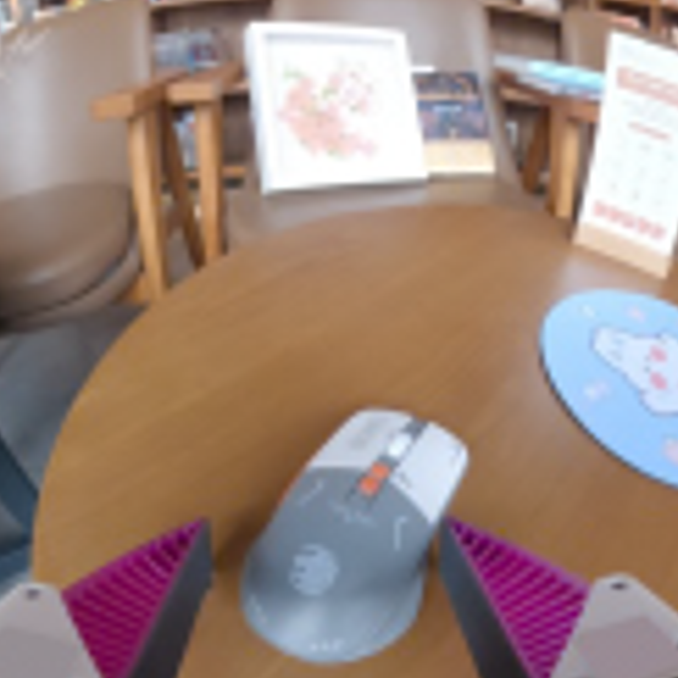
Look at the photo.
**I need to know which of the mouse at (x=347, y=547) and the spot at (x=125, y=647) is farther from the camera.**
The mouse at (x=347, y=547)

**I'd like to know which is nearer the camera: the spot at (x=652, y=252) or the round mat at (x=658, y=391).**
The round mat at (x=658, y=391)

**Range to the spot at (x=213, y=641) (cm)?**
16.2 cm

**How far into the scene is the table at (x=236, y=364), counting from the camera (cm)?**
29.2 cm

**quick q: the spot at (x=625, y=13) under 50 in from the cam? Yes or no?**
No

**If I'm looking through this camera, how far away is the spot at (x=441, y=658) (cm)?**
15.8 cm

